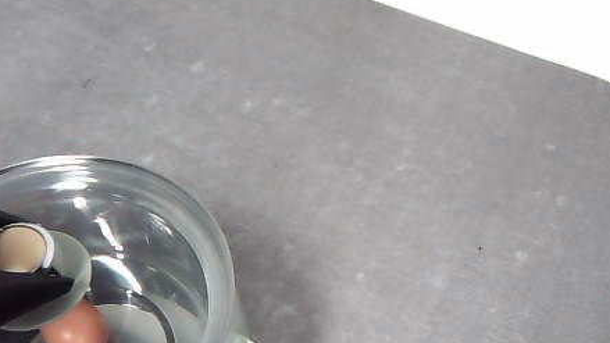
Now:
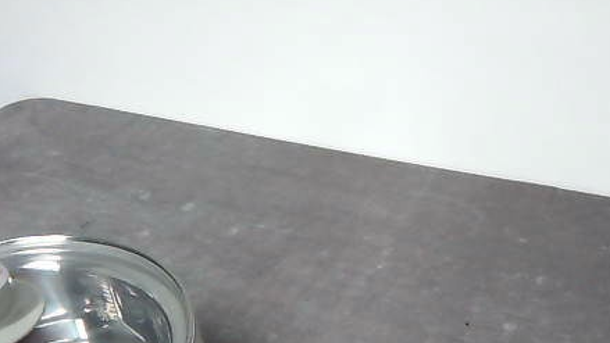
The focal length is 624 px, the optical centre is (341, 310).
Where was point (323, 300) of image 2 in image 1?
[339, 207]
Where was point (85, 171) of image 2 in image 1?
[80, 3]
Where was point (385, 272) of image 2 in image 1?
[405, 177]
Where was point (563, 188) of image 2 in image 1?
[605, 78]
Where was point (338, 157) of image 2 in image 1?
[364, 9]
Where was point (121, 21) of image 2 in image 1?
out of view
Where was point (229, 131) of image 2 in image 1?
out of view
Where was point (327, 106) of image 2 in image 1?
out of view
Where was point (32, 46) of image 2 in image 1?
out of view
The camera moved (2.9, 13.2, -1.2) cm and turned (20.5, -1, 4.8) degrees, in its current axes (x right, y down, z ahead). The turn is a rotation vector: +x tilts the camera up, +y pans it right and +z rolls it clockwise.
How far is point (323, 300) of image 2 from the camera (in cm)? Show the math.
Same point in image 1: (339, 207)
Lens distortion: small
Without the rotation = (339, 207) rotated by (-20.5, 1, -4.8) degrees = (351, 433)
Shift in y = 433 - 300 = 133 px
Pixels from centre = 433 - 310 = 123 px
Depth = (focal length · move down - pixels from centre · move ahead) / shift = (624 · 13.2 - 123 · (-1.2)) / 133 = (8236.8 - (-147.6)) / 133 = 8384.4 / 133 = 63.0 cm
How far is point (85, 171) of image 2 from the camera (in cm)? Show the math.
Same point in image 1: (80, 3)
Lens distortion: small
Without the rotation = (80, 3) rotated by (-20.5, 1, -4.8) degrees = (103, 268)
Shift in y = 268 - 171 = 97 px
Pixels from centre = 268 - 310 = -42 px
Depth = (focal length · move down - pixels from centre · move ahead) / shift = (624 · 13.2 - (-42) · (-1.2)) / 97 = (8236.8 - 50.4) / 97 = 8186.4 / 97 = 84.4 cm
